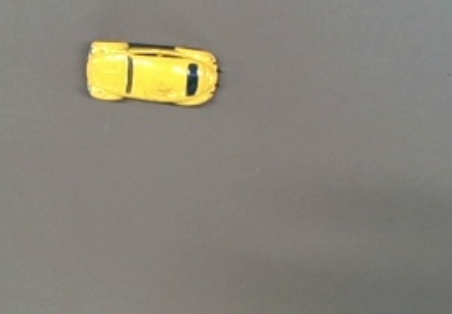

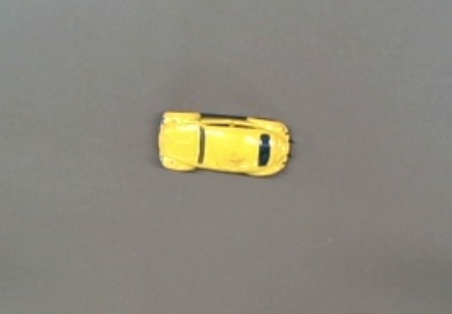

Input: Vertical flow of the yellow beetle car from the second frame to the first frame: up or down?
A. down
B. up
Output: B.
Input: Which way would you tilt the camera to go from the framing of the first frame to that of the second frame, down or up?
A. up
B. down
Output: A.
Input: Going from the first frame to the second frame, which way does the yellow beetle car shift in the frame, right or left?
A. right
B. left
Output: A.
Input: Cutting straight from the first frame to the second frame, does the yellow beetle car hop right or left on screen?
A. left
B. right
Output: B.
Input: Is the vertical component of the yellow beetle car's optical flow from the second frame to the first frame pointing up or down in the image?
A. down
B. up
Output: B.
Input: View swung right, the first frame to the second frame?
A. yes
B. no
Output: B.
